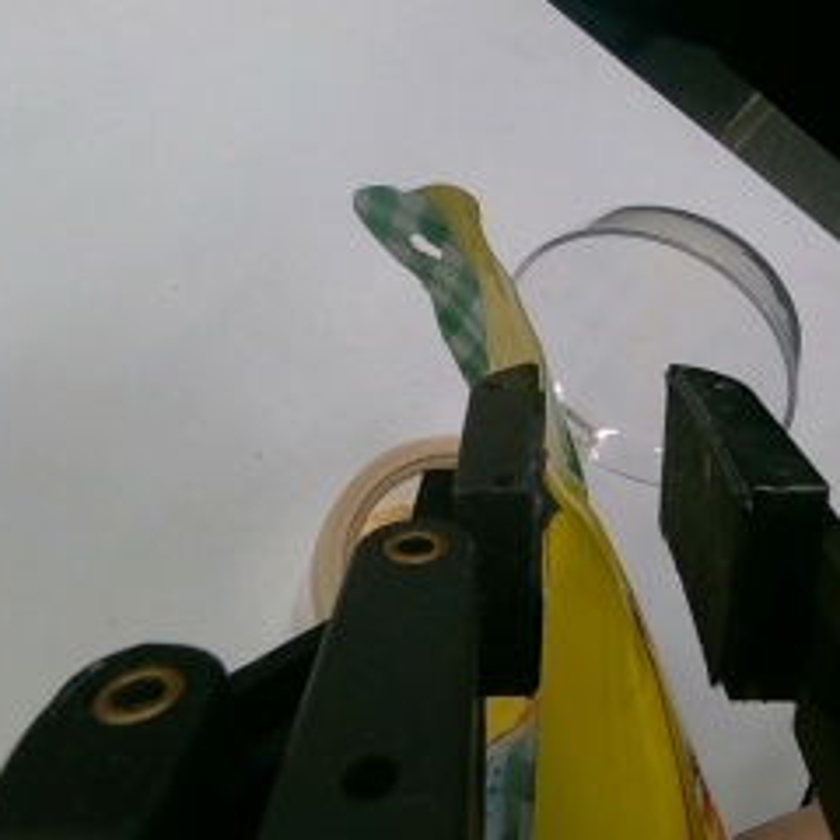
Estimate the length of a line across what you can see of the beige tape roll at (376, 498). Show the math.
Actual span ~ 5.2 cm
Edges: (312, 578), (432, 437)
Apparent span = sqrt((432 - 312)**2 + (578 - 437)**2) = 185 px
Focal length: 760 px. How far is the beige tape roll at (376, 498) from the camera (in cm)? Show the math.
Depth = focal length * actual span / apparent span = 760 * 5.2 / 185 = 21.4 cm
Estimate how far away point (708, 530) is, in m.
0.087
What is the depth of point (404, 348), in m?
0.336
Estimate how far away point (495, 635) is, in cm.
8.1
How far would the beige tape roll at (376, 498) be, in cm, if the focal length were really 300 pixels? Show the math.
Depth = focal length * actual span / apparent span = 300 * 5.2 / 185 = 8.4 cm
